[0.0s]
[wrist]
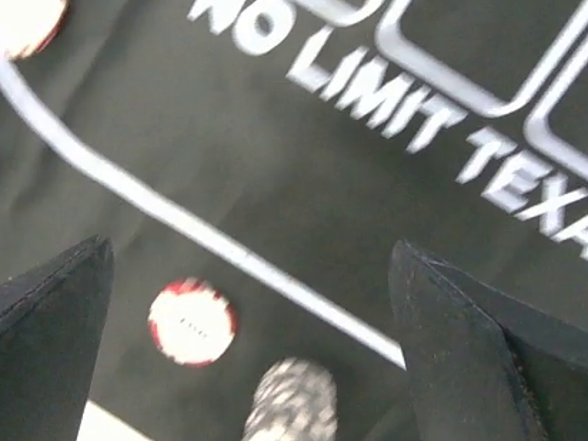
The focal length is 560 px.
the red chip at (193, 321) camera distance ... 298 mm
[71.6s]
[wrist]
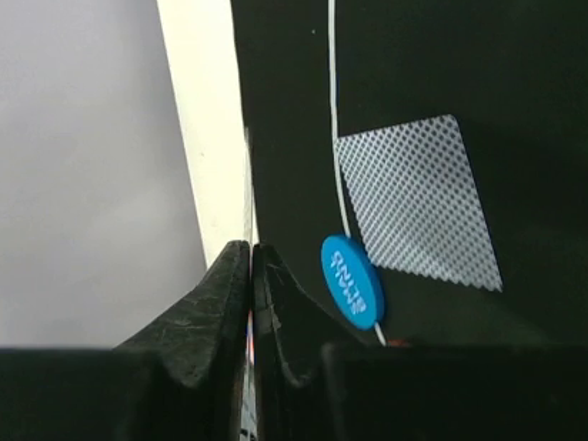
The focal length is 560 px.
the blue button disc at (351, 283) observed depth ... 292 mm
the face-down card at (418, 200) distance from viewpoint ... 221 mm
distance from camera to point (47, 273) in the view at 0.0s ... 111 mm
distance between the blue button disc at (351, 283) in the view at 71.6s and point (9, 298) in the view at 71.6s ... 439 mm
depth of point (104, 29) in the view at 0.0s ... 260 mm
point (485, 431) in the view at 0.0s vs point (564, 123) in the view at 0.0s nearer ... point (485, 431) in the view at 0.0s
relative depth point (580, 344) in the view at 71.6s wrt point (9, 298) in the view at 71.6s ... -405 mm
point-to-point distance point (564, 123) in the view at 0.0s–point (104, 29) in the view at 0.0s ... 217 mm
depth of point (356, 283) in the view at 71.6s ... 286 mm
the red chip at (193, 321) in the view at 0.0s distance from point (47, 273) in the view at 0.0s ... 191 mm
